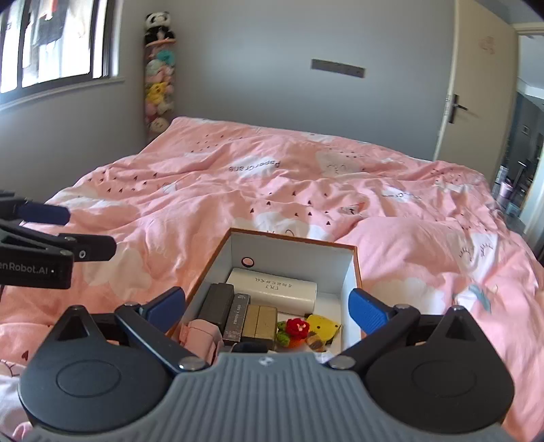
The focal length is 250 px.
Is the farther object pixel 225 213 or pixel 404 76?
pixel 404 76

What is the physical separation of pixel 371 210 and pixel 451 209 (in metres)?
0.326

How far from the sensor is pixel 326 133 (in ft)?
6.653

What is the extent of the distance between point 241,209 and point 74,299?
395 mm

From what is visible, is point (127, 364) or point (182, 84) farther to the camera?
point (182, 84)

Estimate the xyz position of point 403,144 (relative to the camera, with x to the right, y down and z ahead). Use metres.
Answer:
(1.216, -0.760, 1.959)

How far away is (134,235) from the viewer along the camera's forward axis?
422mm

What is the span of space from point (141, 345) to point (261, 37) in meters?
2.250

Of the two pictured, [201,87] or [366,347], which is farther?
[201,87]

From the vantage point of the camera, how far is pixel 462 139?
1.789 m

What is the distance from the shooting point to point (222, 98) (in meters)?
1.935

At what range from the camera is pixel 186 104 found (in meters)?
1.971

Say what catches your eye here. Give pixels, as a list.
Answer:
- orange-rimmed white box [292, 255]
- dark box [218, 303]
- tan box [260, 321]
- door [476, 95]
- long white case [272, 287]
- red crochet flower [296, 326]

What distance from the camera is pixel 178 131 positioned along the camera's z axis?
1121 millimetres

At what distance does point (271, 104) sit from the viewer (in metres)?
1.942

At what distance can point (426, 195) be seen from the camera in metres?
0.837

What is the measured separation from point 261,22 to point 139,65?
3.787 ft

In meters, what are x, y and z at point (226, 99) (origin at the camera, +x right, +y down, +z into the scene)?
(-0.343, -1.096, 1.933)
